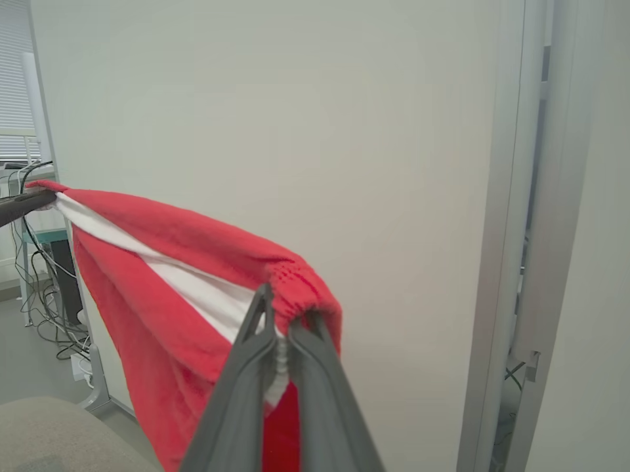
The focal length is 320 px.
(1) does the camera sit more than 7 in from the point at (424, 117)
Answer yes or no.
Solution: Yes
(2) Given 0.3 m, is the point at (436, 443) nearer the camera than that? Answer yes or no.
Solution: No
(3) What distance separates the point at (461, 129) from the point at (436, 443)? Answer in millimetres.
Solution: Around 379 mm
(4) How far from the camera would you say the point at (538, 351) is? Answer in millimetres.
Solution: Around 352 mm
